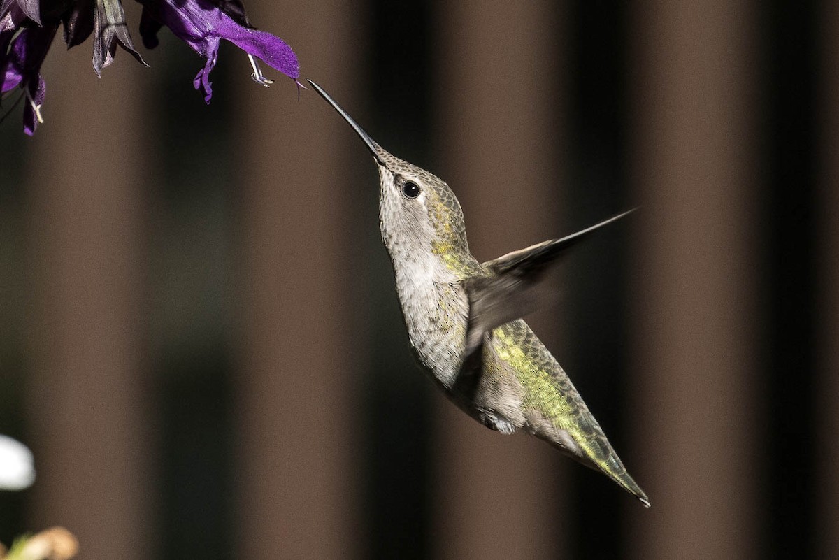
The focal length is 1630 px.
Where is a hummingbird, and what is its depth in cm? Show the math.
Location: (479, 314)
Endpoints: (315, 83), (647, 505)
Size in the image = √((647 - 315)² + (505 - 83)²) = 537 px
Actual size ≈ 9.8 cm
Distance = focal length × actual size / size in the image = 1630 × 9.8 / 537 = 29.7 cm
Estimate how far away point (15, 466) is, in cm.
24.9
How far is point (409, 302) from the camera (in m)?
0.293
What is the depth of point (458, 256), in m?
0.303
